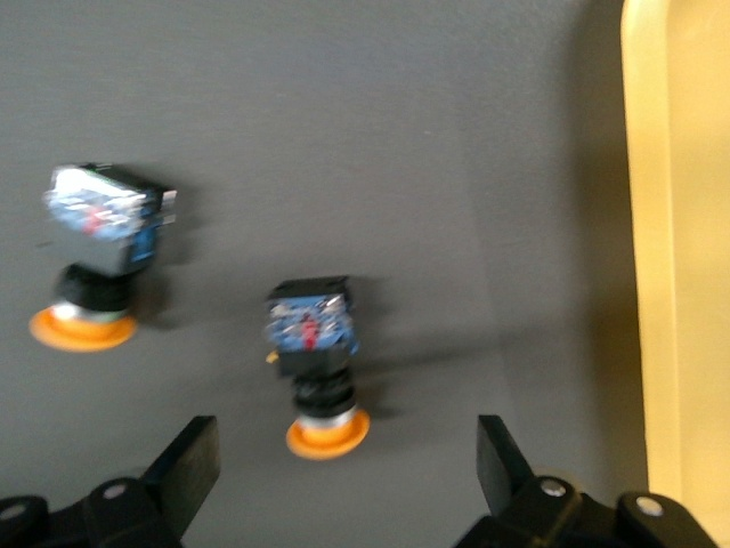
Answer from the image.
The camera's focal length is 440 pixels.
Estimate how far from the lens the surface at (445,449) is. Measure in cm. Answer in a sentence. That's 23.9 cm.
Where in the image can you see a yellow-orange-capped black-blue button? (314,364)
